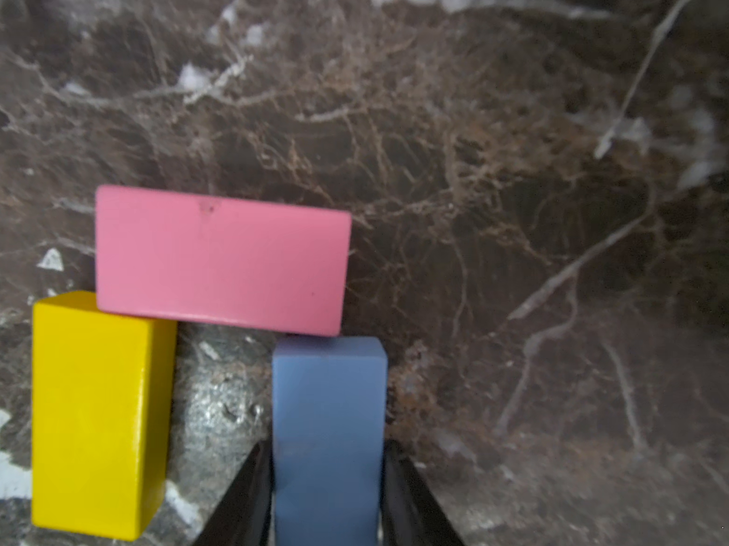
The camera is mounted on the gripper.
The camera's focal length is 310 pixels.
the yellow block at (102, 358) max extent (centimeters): 5.9
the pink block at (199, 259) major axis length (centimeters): 6.0
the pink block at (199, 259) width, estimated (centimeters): 2.8
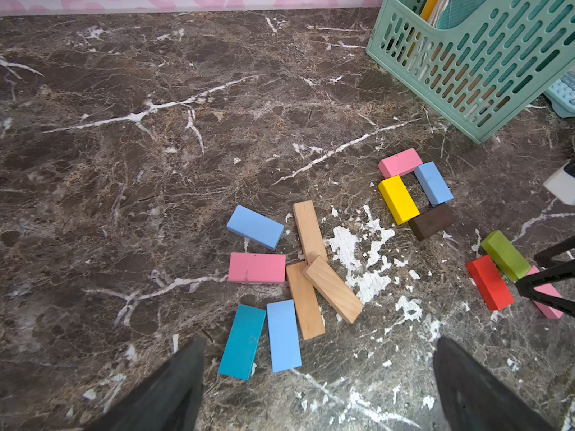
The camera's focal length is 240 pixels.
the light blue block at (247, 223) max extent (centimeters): 6.1
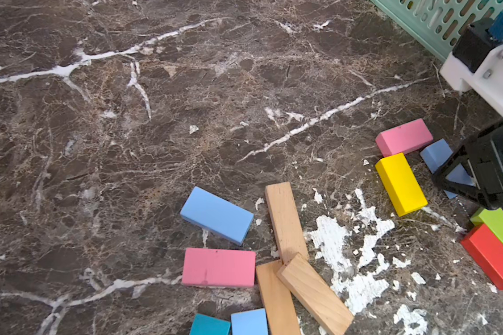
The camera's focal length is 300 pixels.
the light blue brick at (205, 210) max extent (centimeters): 6.1
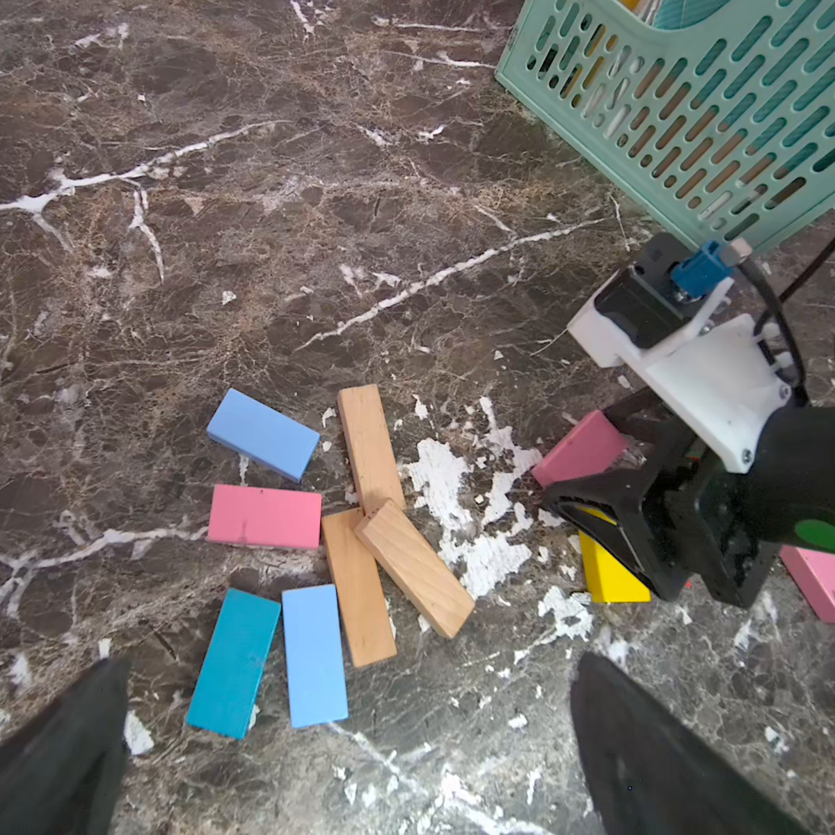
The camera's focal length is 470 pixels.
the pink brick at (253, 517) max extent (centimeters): 6.0
